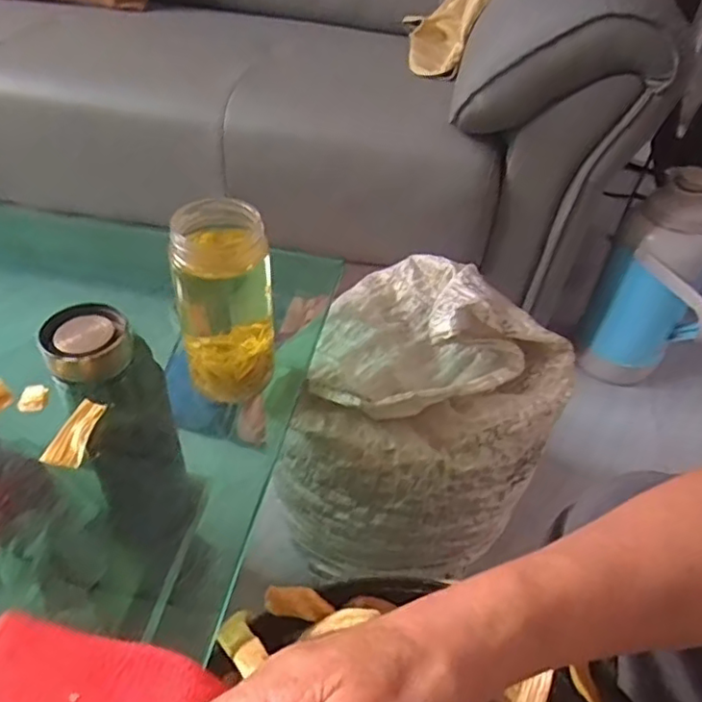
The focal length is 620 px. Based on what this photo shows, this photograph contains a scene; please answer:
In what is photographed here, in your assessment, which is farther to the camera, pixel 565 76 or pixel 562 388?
pixel 565 76

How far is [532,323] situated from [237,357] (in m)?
0.37

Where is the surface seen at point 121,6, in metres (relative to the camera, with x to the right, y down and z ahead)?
(-0.446, -0.670, 1.192)

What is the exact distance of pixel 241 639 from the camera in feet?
1.32

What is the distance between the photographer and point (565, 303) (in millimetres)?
1345

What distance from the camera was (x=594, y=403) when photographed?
3.758ft

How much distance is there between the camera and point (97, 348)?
51.8 centimetres

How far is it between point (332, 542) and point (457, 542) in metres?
0.15

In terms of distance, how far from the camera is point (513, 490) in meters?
0.75

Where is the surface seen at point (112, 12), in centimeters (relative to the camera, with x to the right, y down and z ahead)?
(-45.1, -64.3, 116.3)

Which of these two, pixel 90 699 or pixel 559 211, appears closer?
pixel 90 699

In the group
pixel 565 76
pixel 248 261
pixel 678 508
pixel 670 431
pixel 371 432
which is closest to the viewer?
pixel 678 508

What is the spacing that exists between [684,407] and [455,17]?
887mm

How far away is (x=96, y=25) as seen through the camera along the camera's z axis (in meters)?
1.17

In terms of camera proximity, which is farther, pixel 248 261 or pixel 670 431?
pixel 670 431

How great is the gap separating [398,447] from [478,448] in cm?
8.9

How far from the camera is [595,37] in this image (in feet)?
2.51

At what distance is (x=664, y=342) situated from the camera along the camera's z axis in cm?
112.7

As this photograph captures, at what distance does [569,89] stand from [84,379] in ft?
2.34

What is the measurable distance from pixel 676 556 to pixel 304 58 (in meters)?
1.09

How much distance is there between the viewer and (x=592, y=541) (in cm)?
29.6

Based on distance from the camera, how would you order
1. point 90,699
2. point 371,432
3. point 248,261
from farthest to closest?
point 371,432 > point 248,261 > point 90,699

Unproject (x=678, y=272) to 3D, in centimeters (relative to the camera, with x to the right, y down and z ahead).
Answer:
(54.2, -13.0, 101.5)
